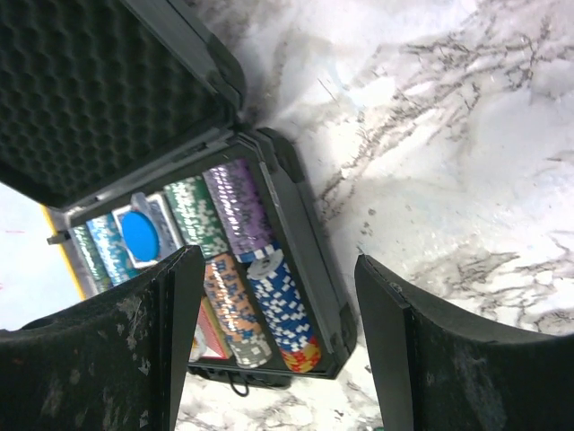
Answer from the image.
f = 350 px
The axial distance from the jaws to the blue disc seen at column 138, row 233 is 4.6 in.
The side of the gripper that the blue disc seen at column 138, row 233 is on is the left.
